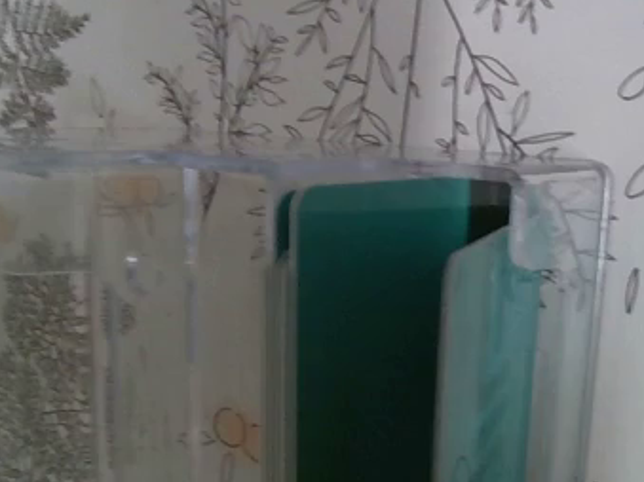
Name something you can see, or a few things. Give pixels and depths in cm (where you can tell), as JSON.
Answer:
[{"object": "clear tray", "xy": [185, 160]}, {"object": "teal card", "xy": [375, 372], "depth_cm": 9.4}]

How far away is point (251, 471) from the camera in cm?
17.3

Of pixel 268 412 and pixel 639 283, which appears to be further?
pixel 268 412

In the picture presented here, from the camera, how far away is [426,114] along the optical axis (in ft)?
0.450

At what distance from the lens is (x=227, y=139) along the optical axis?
16.4 centimetres

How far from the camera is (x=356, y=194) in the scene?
9.0 centimetres

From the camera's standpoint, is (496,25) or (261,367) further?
(261,367)

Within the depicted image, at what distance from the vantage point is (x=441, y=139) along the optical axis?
13.6cm

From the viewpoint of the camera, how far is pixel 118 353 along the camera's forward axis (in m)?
0.191

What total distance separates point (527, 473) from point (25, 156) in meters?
0.149

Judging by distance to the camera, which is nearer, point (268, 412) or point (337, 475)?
point (337, 475)

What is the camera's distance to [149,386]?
0.614ft

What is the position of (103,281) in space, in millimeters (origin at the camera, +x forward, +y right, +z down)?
(190, -53, 10)

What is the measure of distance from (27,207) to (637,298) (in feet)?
0.504

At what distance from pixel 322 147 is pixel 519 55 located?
0.044 m

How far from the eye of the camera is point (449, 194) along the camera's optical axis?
0.093 metres

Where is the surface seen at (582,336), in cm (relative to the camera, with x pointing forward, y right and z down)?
(12.5, 4.5, 1.7)

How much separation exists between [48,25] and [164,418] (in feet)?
0.328
